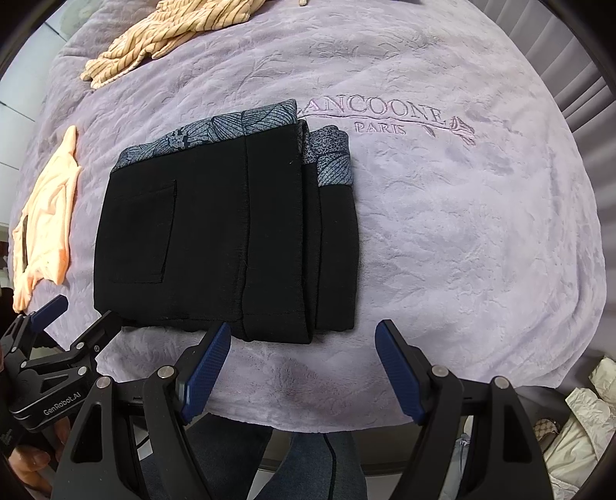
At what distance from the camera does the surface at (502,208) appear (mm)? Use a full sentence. Looking through the camera, the surface at (502,208) is about 162 mm away.
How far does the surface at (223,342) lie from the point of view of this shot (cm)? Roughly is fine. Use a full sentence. The surface at (223,342) is at a depth of 10 cm.
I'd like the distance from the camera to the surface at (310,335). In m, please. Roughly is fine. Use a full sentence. The surface at (310,335) sits 0.14 m from the camera.
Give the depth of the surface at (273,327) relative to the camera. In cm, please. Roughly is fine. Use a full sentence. The surface at (273,327) is at a depth of 14 cm.
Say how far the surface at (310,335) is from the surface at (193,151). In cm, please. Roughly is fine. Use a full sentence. The actual distance between the surface at (310,335) and the surface at (193,151) is close to 16 cm.
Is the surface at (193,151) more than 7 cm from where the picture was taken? Yes
